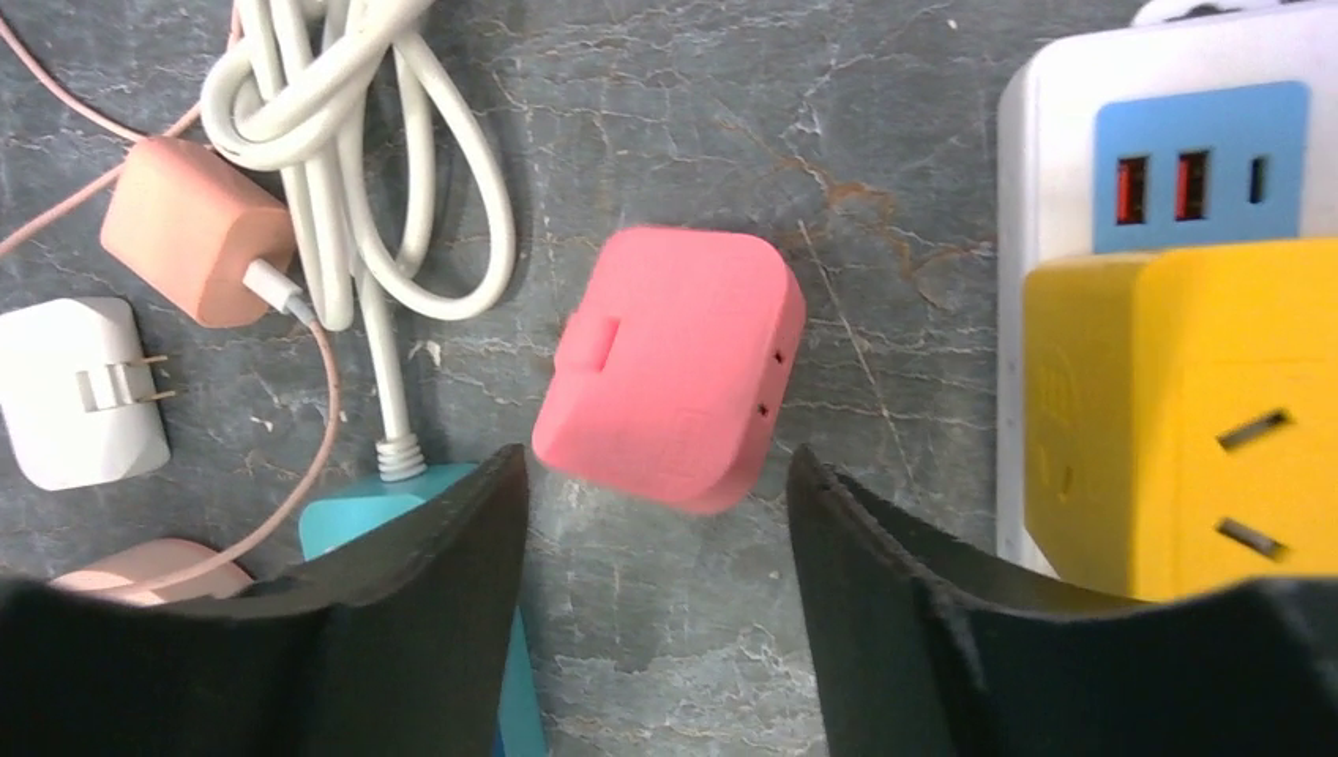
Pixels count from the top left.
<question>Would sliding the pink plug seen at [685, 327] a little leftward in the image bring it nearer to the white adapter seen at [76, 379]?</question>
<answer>Yes</answer>
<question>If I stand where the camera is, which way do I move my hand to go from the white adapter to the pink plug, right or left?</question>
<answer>Right</answer>
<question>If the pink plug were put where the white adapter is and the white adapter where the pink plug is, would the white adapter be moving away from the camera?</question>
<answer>No</answer>
